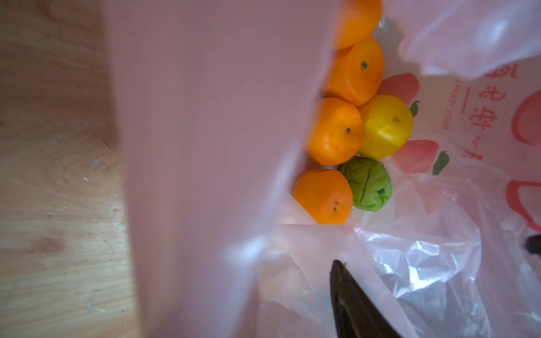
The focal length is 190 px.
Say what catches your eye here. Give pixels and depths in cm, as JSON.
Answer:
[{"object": "bumpy green fruit", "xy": [367, 184], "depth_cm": 24.2}]

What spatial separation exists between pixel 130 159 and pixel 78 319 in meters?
0.124

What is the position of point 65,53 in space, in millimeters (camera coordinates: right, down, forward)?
(-132, -65, 120)

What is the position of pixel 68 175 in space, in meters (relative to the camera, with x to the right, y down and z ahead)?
(-0.141, 0.008, 0.130)

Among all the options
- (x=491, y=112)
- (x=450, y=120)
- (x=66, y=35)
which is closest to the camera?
(x=66, y=35)

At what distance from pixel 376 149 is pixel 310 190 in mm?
97

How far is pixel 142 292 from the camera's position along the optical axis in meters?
0.170

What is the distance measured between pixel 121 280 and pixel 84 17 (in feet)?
0.605

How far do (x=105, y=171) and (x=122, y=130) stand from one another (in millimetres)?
31

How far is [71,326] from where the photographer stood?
0.479 ft

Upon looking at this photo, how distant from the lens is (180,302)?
0.593ft

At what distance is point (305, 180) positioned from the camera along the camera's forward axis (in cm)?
23.3

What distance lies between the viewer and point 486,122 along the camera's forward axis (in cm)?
18.9

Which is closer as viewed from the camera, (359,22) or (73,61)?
(73,61)

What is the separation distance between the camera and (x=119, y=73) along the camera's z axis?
13.5 cm

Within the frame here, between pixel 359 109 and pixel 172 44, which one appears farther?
pixel 359 109

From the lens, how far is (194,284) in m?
0.179

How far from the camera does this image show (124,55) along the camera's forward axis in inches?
5.33
